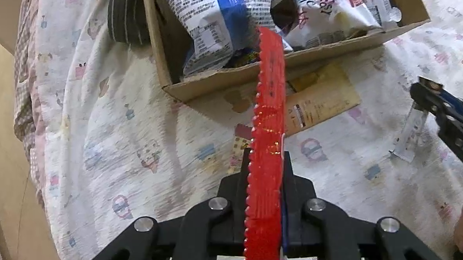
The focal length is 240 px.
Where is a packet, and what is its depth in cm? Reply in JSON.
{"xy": [410, 133], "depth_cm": 21.4}
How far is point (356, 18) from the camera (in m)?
0.194
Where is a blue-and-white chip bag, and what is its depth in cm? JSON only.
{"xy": [217, 2], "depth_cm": 15.6}
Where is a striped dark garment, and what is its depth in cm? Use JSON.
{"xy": [125, 10], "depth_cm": 22.9}
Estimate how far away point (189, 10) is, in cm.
15.6
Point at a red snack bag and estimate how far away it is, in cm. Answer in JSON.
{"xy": [268, 120], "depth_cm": 7.9}
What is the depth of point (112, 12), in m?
0.219
